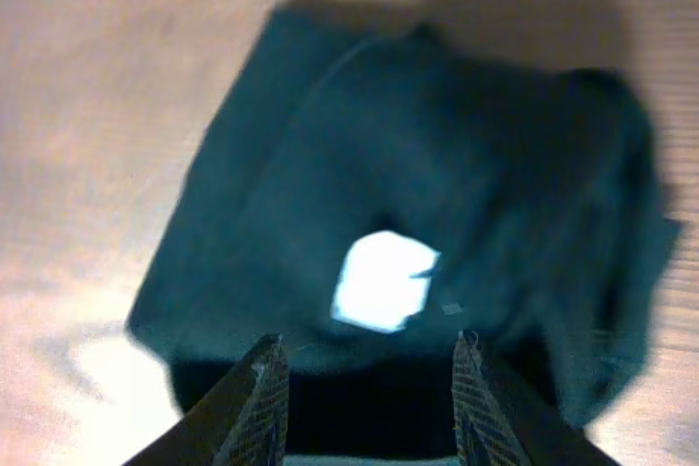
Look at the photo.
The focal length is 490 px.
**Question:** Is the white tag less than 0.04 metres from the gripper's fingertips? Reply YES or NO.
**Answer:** NO.

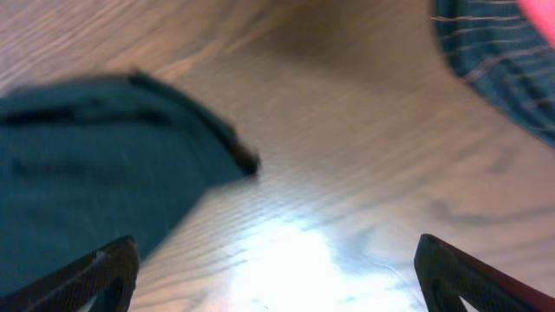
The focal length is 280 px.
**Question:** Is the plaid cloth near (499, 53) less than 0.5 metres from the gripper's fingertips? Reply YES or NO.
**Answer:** YES.

